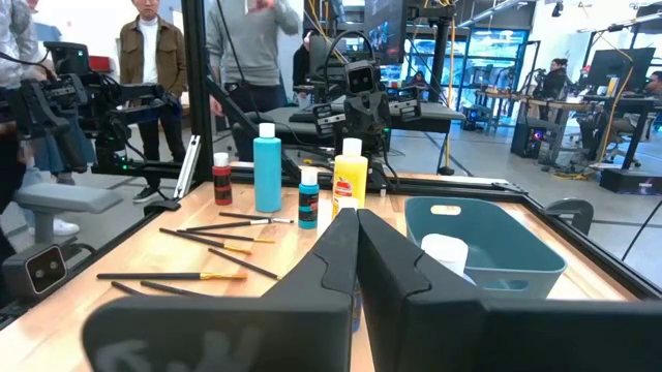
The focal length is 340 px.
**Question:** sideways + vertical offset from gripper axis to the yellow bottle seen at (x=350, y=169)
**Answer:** right 2.0 cm and down 9.0 cm

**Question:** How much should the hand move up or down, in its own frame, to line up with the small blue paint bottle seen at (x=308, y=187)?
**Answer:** down 13.9 cm

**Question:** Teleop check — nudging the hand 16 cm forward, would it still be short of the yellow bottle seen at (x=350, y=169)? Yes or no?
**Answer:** yes

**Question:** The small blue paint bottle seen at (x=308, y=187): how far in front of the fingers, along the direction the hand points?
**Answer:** 42.3 cm

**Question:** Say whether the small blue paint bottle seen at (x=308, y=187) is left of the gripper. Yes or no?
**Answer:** yes

